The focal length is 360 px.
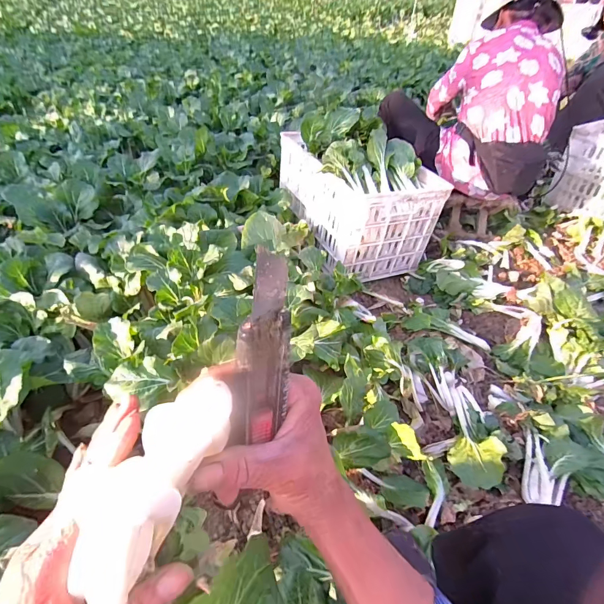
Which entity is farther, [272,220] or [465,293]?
[465,293]

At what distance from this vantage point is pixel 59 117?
1.75 metres

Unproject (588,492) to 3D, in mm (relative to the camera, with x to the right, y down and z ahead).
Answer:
(535, 355, 680)

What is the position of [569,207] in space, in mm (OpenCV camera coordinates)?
(1076, -381, 1465)

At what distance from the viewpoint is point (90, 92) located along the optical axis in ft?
6.78

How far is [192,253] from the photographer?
89.9 cm

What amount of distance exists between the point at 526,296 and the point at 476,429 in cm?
54.9

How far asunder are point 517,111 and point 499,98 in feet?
0.22

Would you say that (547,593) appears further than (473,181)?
No

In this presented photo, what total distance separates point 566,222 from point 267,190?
117.9 cm

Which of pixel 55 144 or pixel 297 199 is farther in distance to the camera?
pixel 55 144

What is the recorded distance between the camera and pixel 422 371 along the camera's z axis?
89.5 cm

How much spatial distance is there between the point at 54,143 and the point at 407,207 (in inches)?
60.39

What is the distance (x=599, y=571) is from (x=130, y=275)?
0.92 meters

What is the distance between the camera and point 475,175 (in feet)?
3.78

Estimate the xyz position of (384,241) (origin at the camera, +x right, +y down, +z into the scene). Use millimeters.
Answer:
(247, -183, 1091)

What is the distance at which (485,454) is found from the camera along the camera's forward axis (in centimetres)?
70.4

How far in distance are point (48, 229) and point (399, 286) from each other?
1.12 m

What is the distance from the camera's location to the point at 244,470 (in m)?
0.19

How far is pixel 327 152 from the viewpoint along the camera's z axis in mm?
1063

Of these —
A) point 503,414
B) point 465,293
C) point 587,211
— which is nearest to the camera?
point 503,414

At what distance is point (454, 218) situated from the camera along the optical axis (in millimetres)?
1386

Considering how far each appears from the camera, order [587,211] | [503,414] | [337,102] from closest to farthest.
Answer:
[503,414]
[587,211]
[337,102]
